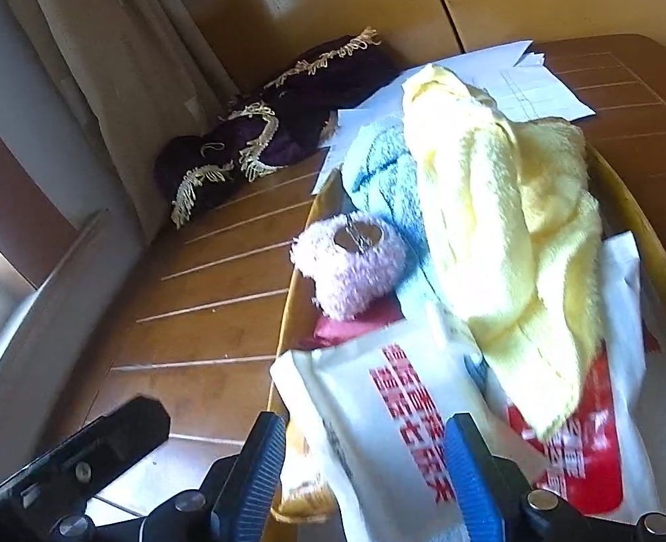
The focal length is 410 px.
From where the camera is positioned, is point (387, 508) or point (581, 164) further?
point (581, 164)

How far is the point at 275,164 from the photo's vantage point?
51.5 centimetres

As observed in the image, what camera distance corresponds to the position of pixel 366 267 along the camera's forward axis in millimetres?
178

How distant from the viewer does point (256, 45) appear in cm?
64.7

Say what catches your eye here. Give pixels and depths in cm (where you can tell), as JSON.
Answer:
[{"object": "pink fluffy pouch", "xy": [350, 263], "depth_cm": 17.9}, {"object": "red cloth", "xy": [350, 326]}, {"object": "light blue towel", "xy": [384, 176], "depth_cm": 20.4}, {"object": "dark purple fringed cloth", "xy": [277, 122], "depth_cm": 51.3}, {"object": "yellow towel", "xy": [511, 229], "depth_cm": 12.9}]

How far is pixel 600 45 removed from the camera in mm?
431

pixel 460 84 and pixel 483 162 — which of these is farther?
pixel 460 84

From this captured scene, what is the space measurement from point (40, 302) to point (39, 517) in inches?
17.15

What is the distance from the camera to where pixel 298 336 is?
0.679 ft

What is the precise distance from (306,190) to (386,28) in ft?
1.187

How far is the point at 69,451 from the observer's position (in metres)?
0.092

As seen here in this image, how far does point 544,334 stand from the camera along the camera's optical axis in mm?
121

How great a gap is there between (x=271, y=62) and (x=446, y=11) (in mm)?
313

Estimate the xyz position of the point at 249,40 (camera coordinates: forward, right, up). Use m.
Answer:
(0.642, -0.153, 0.413)

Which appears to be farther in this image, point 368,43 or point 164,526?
point 368,43

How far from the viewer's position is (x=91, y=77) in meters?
0.425

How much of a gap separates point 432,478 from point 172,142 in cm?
56.6

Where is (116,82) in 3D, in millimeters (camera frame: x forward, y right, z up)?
(462, -296, 262)
